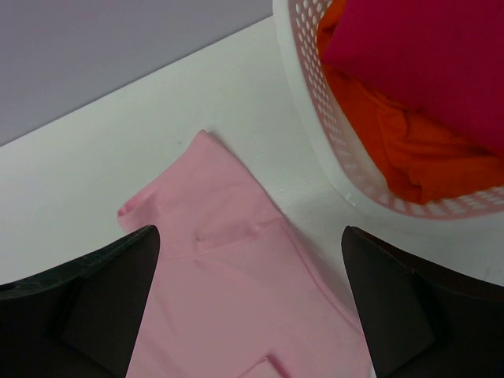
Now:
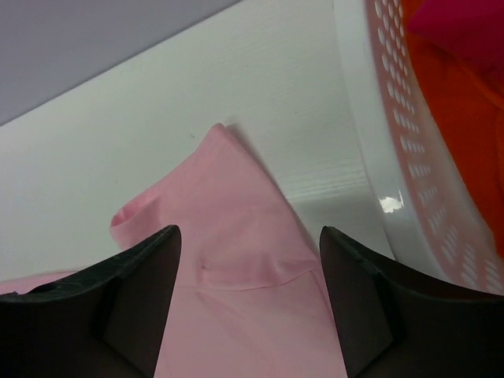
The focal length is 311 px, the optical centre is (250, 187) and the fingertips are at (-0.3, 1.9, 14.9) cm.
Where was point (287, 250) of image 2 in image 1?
[261, 213]
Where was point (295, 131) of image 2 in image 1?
[259, 130]
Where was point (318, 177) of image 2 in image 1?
[278, 160]
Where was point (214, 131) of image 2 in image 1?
[199, 136]
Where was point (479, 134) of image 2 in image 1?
[369, 119]
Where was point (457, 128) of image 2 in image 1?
[357, 118]
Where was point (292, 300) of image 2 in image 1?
[268, 247]
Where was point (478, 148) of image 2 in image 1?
[370, 128]
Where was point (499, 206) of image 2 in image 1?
[386, 160]
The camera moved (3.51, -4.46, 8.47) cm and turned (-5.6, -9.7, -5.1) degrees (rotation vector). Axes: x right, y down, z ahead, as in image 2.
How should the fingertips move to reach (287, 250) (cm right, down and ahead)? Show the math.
Match in image 1: (261, 213)
Lens distortion: small
Corrected for the turn = (261, 213) rotated by (5.6, 9.7, 5.1) degrees = (313, 186)
Parallax in y = 186 - 250 = -64 px
Pixels from centre = 186 - 187 = -1 px
Depth = (focal length * move down - pixels from centre * move ahead) / parallax = (311 * (-4.46) - (-1) * 8.47) / (-64) = (-1387.06 - (-8.47)) / (-64) = -1378.59 / (-64) = 21.5 cm
Right of the camera = (x - centre x) * depth / focal length = (287 - 250) * 21.5 / 311 = 2.6 cm
Down from the camera = (y - centre y) * depth / focal length = (250 - 187) * 21.5 / 311 = 4.4 cm
Offset = (right, down, depth) - fingertips = (2.6, 4.4, 21.5) - (-0.3, 1.9, 14.9) = (2.9, 2.5, 6.6) cm
Would the fingertips close on that exact spot? no
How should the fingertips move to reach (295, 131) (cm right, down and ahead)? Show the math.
Match in image 1: (259, 130)
Lens distortion: small
Corrected for the turn = (259, 130) rotated by (5.6, 9.7, 5.1) degrees = (320, 100)
Parallax in y = 100 - 131 = -31 px
Pixels from centre = 100 - 187 = -87 px
Depth = (focal length * move down - pixels from centre * move ahead) / parallax = (311 * (-4.46) - (-87) * 8.47) / (-31) = (-1387.06 - (-736.89)) / (-31) = -650.17 / (-31) = 21.0 cm
Right of the camera = (x - centre x) * depth / focal length = (295 - 250) * 21.0 / 311 = 3.0 cm
Down from the camera = (y - centre y) * depth / focal length = (131 - 187) * 21.0 / 311 = -3.8 cm
Offset = (right, down, depth) - fingertips = (3.0, -3.8, 21.0) - (-0.3, 1.9, 14.9) = (3.3, -5.7, 6.1) cm
Would the fingertips close on that exact spot? no
